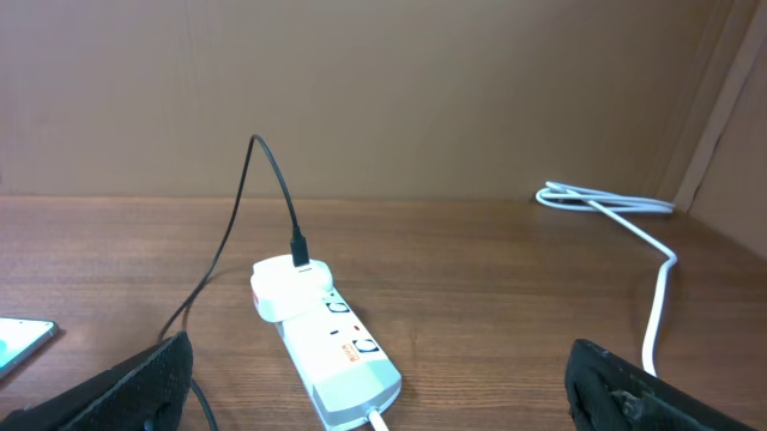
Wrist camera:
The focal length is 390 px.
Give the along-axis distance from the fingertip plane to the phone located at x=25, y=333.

7.5 inches

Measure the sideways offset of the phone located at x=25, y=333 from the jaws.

left by 12.2 inches

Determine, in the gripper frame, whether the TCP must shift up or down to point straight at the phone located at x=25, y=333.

down

